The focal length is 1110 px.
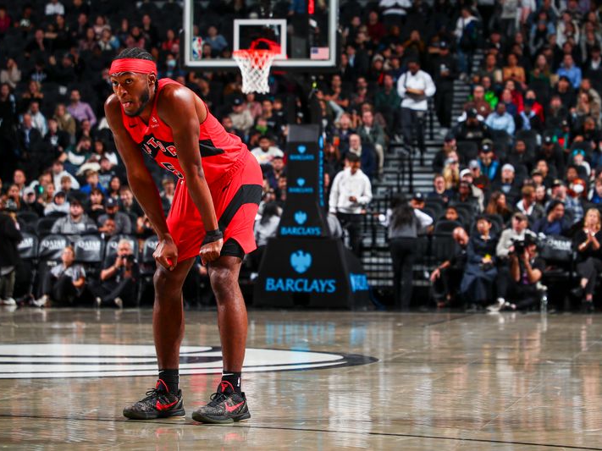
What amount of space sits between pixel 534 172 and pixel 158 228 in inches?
497

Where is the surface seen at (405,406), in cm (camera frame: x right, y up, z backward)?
(52, -90, -553)

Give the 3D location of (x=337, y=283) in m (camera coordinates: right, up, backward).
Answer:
(0.49, -0.79, -15.10)

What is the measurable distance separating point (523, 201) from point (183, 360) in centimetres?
984

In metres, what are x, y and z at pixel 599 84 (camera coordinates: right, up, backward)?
(5.50, 2.61, -20.63)

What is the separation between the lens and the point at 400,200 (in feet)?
53.3

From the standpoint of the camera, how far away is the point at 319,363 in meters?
7.72

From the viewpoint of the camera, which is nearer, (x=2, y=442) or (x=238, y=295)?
(x=2, y=442)

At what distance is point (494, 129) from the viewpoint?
1990 cm

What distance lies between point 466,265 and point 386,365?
809 cm

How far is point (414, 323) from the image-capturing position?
1213 cm

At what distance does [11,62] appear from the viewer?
2312cm

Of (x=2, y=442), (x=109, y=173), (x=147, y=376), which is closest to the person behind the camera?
(x=2, y=442)

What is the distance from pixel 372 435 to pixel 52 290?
12.4 meters

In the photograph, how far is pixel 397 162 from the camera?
20647 mm

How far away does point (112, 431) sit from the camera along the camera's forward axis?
4745mm

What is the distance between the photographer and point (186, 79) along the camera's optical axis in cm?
2204

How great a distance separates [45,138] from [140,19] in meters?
5.00

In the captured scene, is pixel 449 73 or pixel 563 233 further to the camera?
pixel 449 73

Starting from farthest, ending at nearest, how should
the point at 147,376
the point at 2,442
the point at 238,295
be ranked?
1. the point at 147,376
2. the point at 238,295
3. the point at 2,442

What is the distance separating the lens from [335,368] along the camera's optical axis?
735 cm

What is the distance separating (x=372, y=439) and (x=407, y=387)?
5.74 ft

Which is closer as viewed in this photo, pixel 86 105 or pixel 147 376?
pixel 147 376
